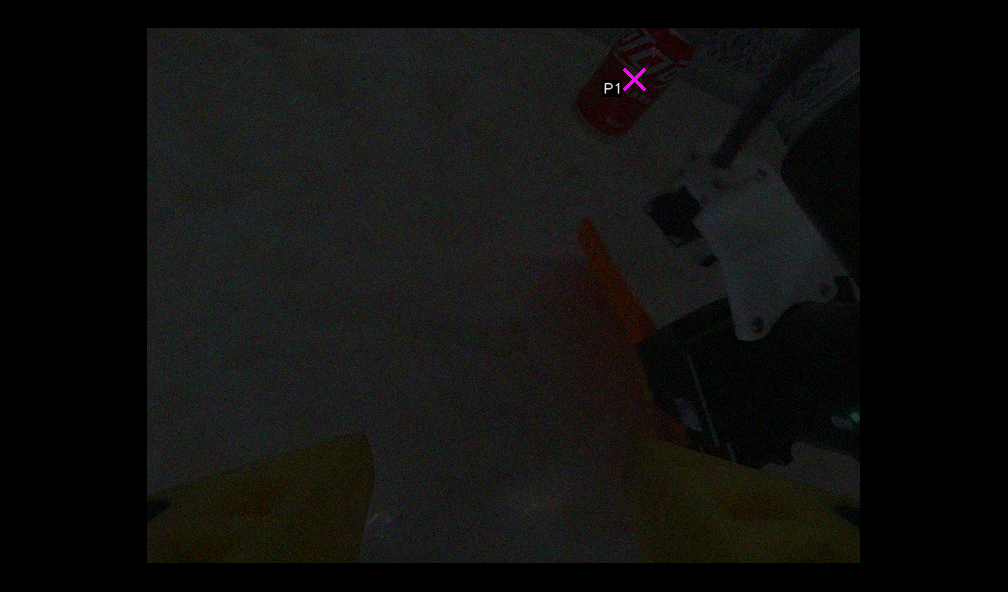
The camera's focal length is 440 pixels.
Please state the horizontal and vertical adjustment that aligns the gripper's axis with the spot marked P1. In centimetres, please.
12.2cm right; 7.9cm up.
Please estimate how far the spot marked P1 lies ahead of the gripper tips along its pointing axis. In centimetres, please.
Around 37.7cm.
